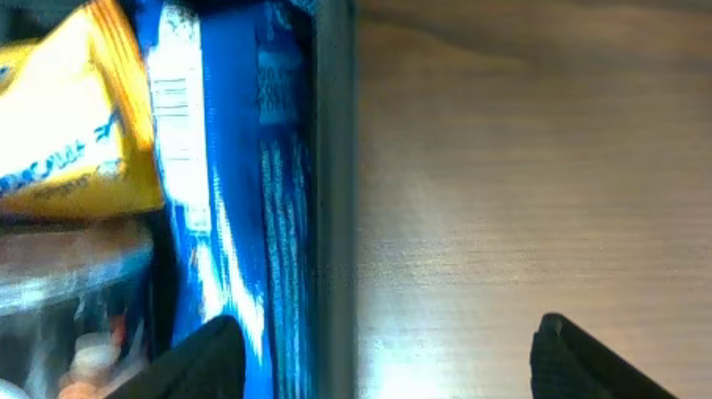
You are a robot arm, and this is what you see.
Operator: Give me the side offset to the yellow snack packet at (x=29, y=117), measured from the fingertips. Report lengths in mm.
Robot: left 86mm
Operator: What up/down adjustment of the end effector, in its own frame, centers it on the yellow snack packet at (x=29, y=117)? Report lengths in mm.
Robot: up 31mm
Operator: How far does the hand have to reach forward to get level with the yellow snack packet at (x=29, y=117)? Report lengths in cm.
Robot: 4.4cm
